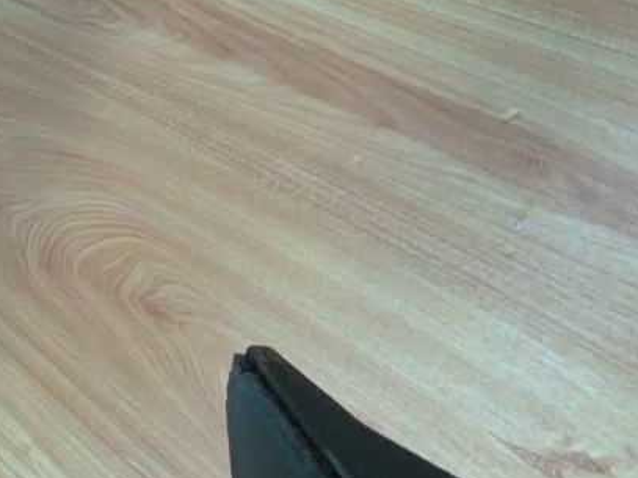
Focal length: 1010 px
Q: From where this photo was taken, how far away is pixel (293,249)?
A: 304 millimeters.
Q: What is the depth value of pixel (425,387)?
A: 283 millimeters.
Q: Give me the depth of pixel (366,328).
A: 293 millimeters.
